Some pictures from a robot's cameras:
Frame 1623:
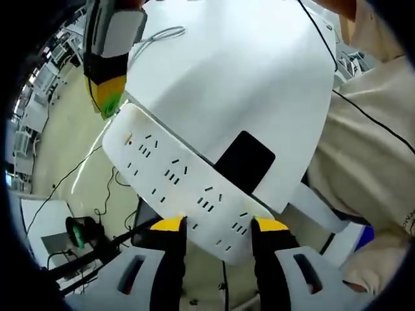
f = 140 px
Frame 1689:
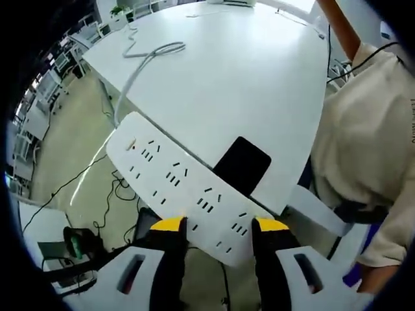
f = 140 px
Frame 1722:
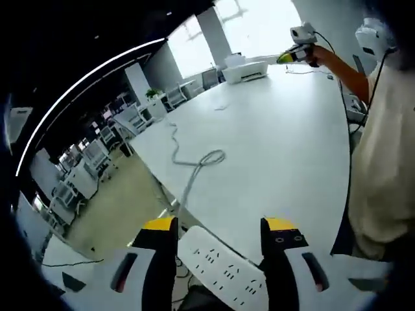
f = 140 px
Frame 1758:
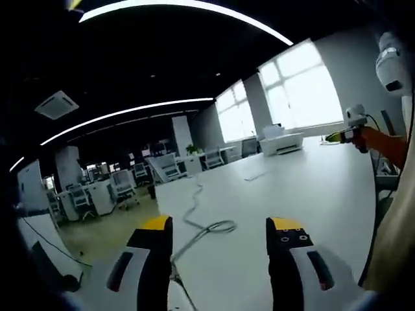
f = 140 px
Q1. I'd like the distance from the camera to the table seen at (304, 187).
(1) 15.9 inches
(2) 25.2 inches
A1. 1

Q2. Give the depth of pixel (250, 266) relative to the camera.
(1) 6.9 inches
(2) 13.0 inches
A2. 1

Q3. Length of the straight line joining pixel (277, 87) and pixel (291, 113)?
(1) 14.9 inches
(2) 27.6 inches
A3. 2

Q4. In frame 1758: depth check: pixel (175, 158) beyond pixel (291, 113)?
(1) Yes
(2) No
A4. 1

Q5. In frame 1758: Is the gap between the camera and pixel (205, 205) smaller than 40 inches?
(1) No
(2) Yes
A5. 2

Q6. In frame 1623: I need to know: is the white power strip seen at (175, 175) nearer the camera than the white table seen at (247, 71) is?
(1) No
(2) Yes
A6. 2

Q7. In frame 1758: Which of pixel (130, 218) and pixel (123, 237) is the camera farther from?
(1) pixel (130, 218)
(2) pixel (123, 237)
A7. 1

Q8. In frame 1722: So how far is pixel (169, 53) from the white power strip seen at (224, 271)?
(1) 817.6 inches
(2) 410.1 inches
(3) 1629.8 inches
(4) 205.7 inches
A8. 4

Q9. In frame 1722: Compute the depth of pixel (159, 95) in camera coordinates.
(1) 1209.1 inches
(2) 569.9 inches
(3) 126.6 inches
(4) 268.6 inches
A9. 3

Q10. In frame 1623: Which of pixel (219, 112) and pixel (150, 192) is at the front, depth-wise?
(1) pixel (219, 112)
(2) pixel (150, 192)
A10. 2

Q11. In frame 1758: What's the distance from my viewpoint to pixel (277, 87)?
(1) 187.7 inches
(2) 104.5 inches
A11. 2

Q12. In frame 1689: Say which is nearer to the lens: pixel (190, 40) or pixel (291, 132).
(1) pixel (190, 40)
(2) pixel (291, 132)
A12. 2

